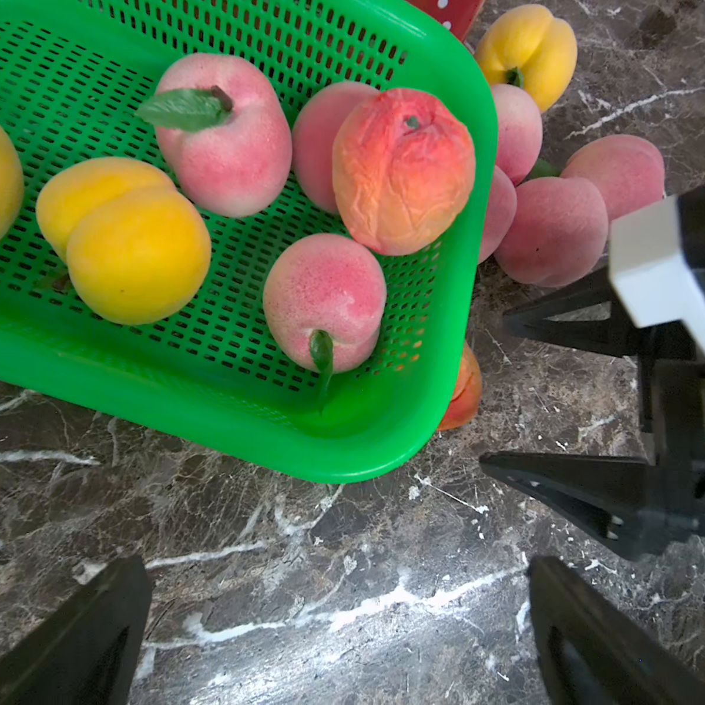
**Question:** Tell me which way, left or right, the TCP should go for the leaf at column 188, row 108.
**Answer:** left

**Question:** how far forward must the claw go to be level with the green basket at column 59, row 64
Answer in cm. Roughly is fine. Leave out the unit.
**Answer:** 26

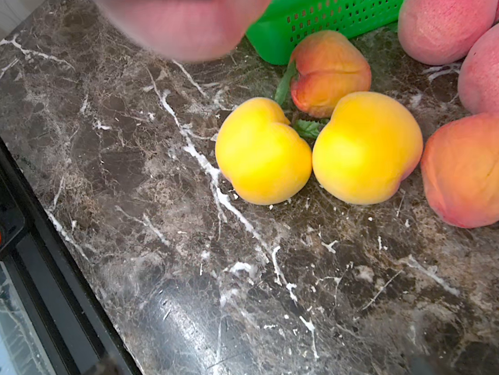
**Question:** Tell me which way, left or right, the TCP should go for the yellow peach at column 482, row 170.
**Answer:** right

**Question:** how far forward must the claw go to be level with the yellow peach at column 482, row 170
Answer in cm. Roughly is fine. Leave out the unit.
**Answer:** 12

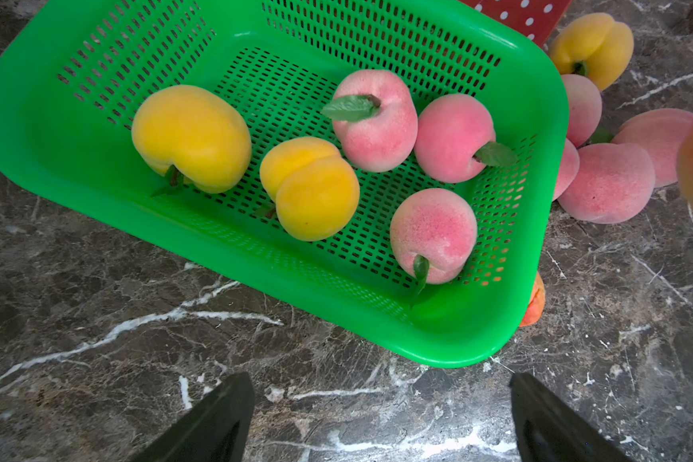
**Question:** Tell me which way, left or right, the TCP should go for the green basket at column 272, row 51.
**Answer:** left

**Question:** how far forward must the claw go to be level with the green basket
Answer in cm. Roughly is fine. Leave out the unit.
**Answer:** 29

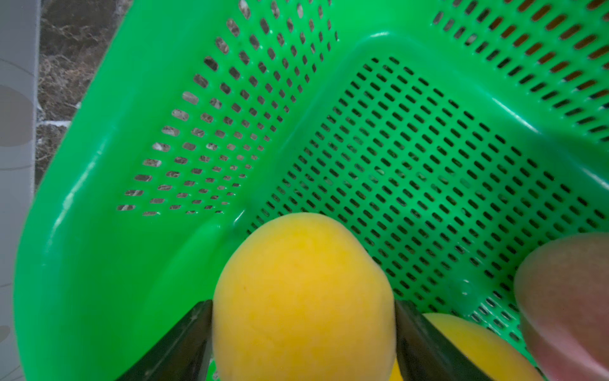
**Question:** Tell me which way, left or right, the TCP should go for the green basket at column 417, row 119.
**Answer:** right

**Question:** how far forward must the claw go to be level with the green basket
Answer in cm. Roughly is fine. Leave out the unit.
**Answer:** 8

